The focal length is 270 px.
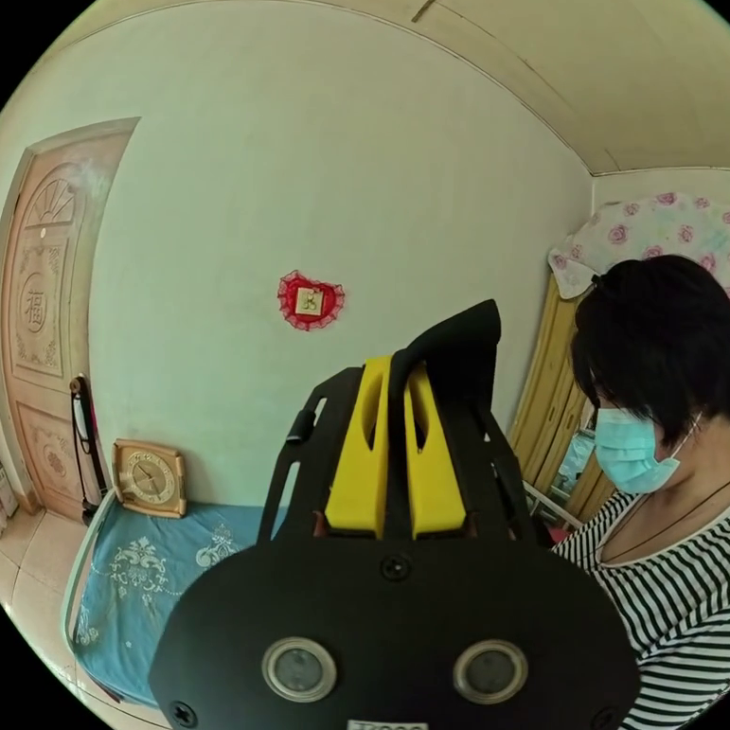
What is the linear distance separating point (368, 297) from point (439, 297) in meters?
0.426

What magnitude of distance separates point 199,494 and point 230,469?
0.293 m

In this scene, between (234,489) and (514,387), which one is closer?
(234,489)

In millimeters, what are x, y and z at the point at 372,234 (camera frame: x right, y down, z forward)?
(27, -657, 1264)

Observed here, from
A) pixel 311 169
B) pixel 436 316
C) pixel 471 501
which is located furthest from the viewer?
pixel 436 316

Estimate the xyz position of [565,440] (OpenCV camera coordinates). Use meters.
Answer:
(1.355, 0.522, 1.458)

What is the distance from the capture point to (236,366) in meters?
1.236

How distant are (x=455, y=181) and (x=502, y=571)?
1.757 m

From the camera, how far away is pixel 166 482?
115.5 cm

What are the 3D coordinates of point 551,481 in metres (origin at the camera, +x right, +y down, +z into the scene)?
(1.333, 0.854, 1.533)

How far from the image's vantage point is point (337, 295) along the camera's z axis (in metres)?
1.300

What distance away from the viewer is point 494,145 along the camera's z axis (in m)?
1.296

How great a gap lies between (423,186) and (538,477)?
6.950 feet

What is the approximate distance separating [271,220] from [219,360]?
0.696m

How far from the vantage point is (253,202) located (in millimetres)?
1050

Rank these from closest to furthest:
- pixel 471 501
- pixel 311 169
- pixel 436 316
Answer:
pixel 471 501 → pixel 311 169 → pixel 436 316

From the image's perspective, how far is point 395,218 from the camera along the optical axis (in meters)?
1.270

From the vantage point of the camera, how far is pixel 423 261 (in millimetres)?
1380

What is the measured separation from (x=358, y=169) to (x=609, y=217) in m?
1.796

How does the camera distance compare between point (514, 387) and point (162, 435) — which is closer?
point (162, 435)

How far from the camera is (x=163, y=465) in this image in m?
1.152

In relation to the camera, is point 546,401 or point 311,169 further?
point 546,401

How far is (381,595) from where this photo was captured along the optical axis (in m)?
0.042
